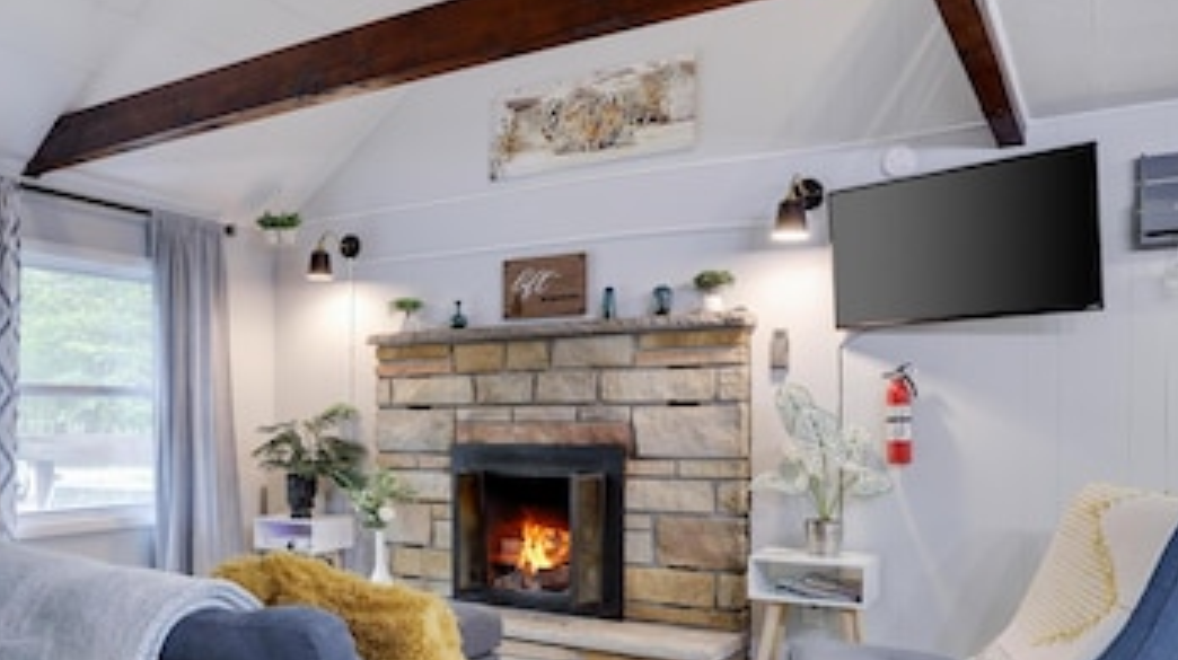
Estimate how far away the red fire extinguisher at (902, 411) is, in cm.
369.5
